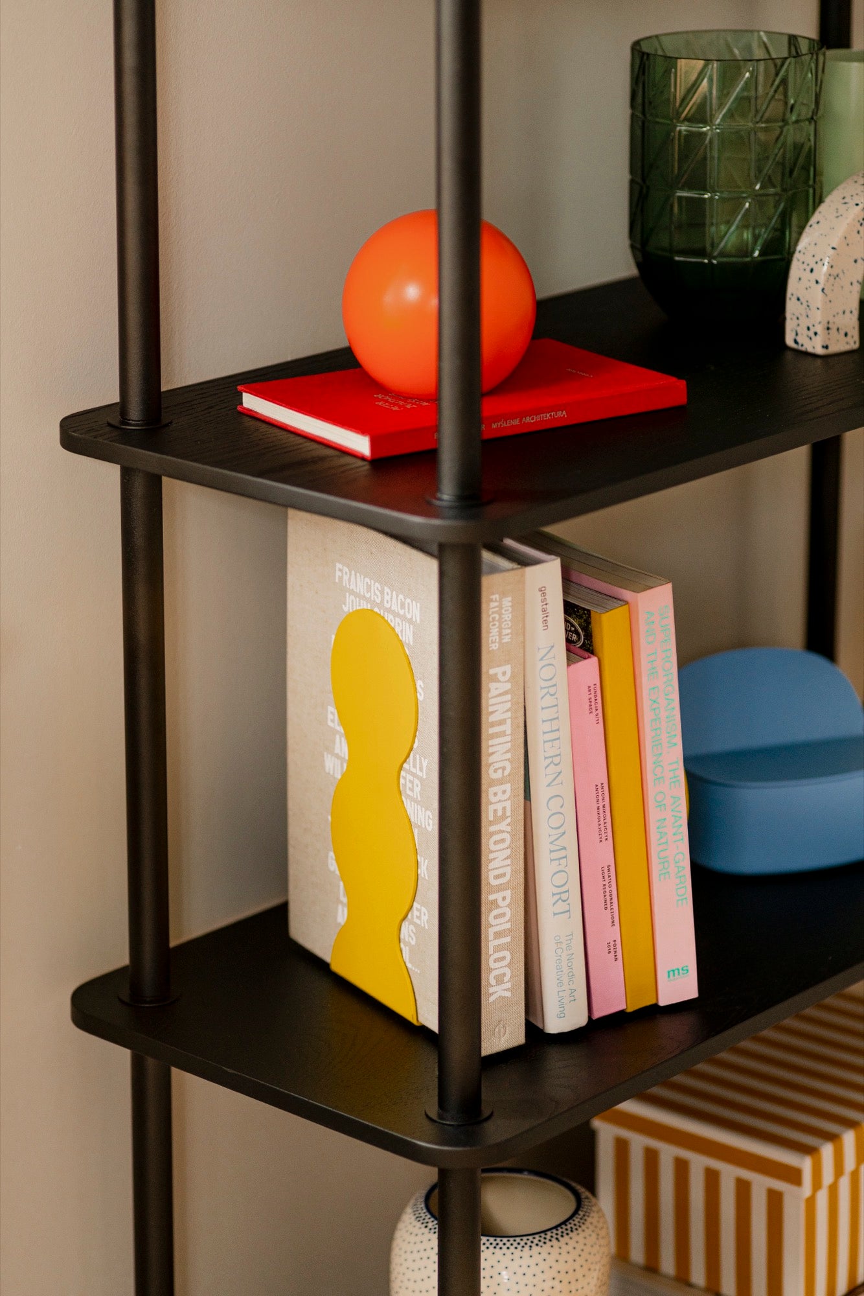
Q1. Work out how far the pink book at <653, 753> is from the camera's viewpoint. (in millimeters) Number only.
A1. 1476

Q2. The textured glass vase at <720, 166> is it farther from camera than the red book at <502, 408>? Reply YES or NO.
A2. YES

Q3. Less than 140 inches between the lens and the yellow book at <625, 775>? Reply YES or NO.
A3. YES

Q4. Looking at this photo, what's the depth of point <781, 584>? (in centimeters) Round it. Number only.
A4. 210

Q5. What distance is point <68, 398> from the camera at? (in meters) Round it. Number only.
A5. 1.50

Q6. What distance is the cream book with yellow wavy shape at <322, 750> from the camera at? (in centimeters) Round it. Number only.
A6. 153

